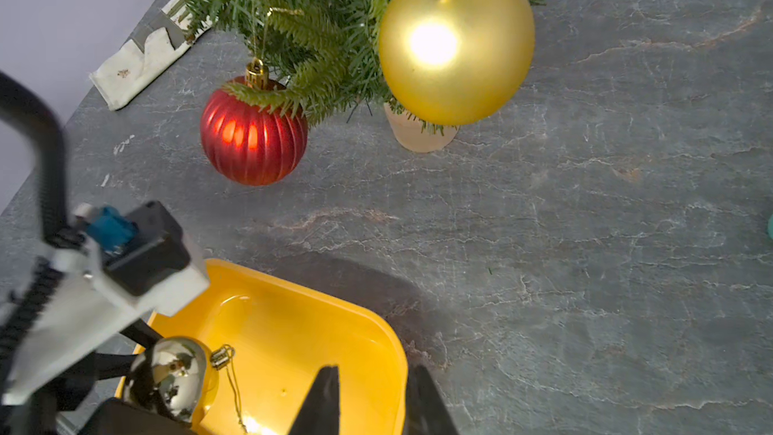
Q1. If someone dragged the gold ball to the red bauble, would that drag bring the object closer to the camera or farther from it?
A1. farther

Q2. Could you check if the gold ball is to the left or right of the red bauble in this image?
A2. right

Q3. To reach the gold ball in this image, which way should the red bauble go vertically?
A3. up

